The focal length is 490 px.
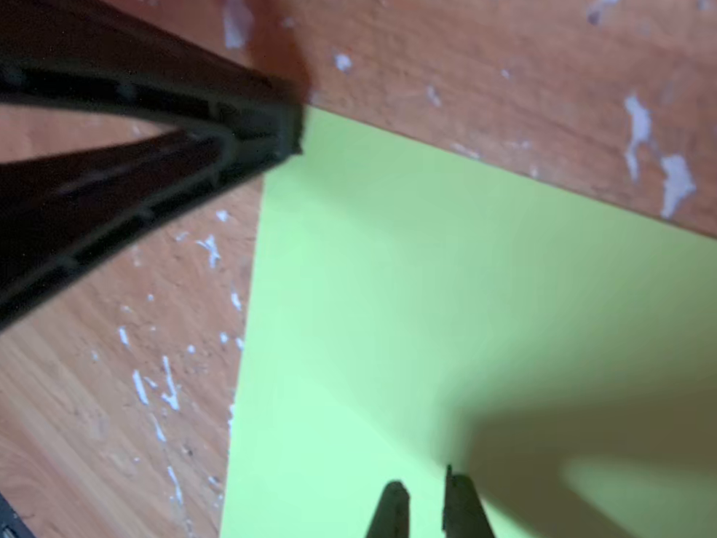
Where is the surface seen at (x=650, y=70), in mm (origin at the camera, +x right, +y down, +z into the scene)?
(47, -30, 70)

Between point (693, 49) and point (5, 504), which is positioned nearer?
point (693, 49)

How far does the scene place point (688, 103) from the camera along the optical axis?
0.224 ft

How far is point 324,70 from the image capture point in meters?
0.105

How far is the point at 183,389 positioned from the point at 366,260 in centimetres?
8.0

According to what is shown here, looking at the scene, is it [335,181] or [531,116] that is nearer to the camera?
[531,116]

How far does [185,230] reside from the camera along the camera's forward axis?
0.142m

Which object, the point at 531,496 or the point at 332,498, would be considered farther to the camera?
the point at 332,498

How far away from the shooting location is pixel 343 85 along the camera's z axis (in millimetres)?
104

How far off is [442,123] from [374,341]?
0.048 meters

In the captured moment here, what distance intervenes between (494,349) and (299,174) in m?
0.057

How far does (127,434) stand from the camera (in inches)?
7.16

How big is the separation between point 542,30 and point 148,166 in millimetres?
78

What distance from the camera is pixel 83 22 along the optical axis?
85mm

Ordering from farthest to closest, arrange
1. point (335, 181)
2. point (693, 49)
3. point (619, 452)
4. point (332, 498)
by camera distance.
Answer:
point (332, 498) → point (335, 181) → point (619, 452) → point (693, 49)

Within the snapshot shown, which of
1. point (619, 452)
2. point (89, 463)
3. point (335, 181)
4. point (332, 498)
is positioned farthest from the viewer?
point (89, 463)

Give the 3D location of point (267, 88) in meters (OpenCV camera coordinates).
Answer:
(-0.018, -0.035, 0.102)

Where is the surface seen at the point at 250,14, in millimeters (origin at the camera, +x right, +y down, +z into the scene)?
(-24, -55, 113)

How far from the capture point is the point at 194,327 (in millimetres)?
149

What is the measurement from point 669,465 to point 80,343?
0.182m

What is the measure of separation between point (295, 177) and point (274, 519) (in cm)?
9.1

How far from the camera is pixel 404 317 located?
0.353 feet

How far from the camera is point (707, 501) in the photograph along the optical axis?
8.0cm
